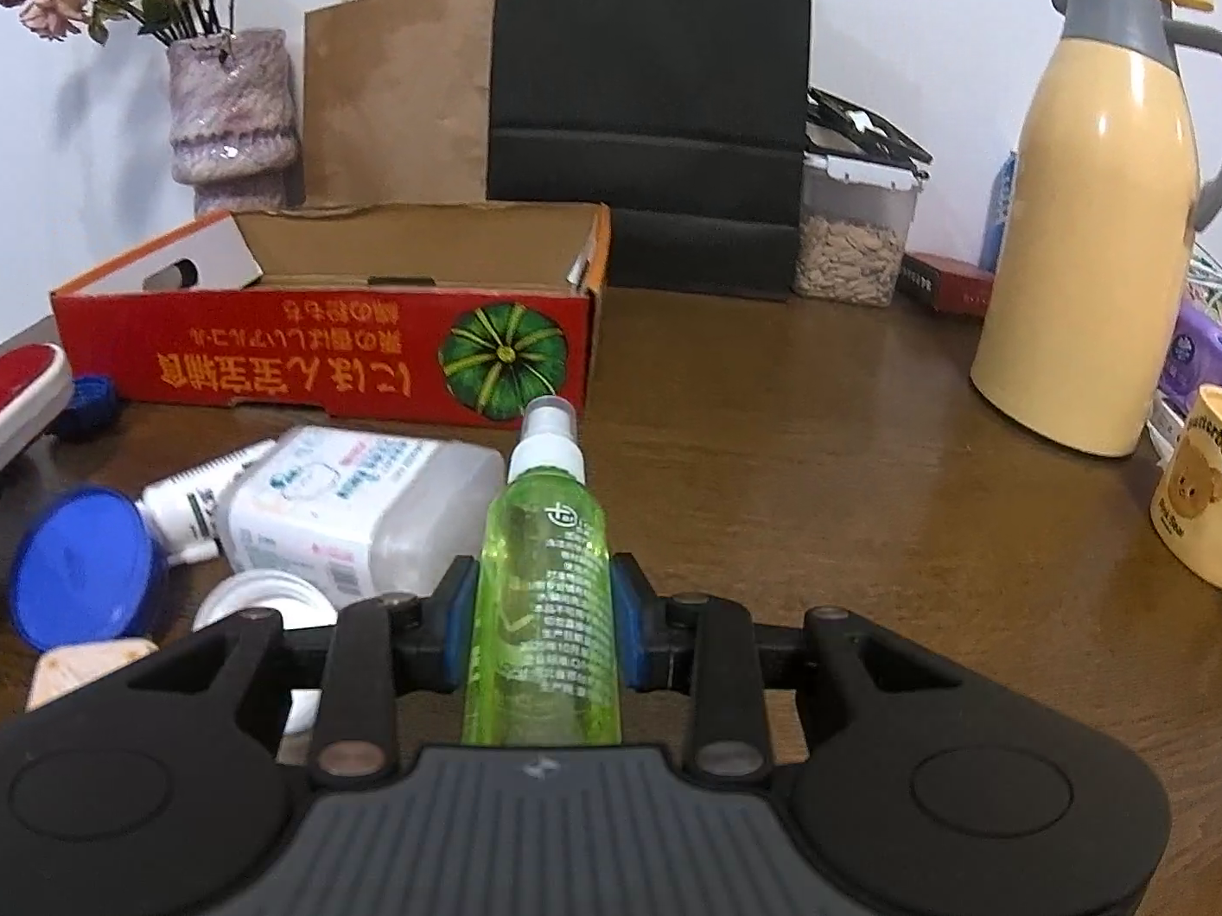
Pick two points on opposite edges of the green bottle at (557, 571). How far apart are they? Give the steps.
Physical size ≈ 2.6 cm
Edge pixels: (480, 571), (607, 571)
Apparent size = 607 - 480 = 127 px
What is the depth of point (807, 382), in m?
0.367
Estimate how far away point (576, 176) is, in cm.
48.7
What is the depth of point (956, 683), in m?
0.065
